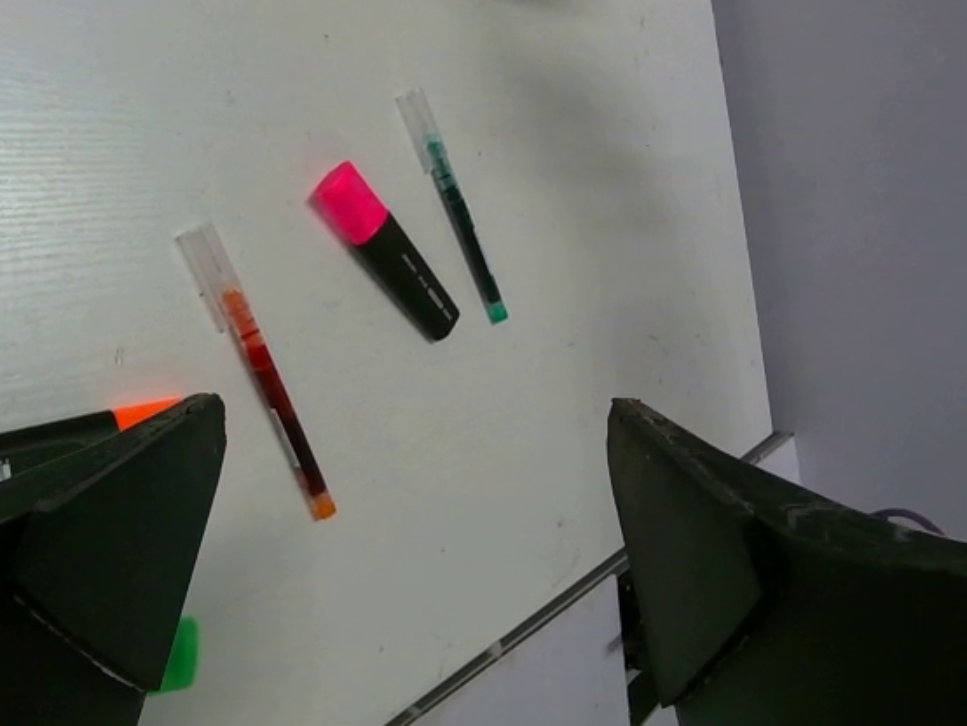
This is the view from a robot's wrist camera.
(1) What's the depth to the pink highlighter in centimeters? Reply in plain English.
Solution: 32.4 cm from the camera.
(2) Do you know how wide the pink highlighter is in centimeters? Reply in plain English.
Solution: Around 2.5 cm, I'd say.
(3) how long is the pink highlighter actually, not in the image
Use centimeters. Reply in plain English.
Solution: It measures roughly 10.5 cm.
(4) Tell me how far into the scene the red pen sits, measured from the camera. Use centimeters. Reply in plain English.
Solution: About 28.2 cm.
